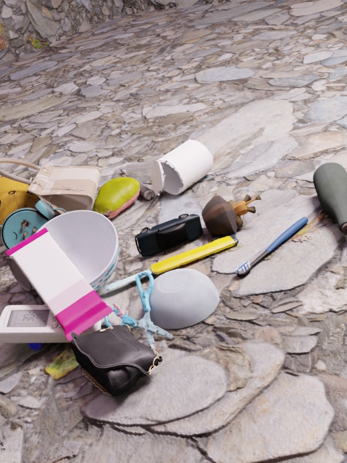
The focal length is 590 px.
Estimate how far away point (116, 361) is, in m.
0.687
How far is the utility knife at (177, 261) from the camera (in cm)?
89.9
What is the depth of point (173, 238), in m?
0.929
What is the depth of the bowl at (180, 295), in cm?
80.4
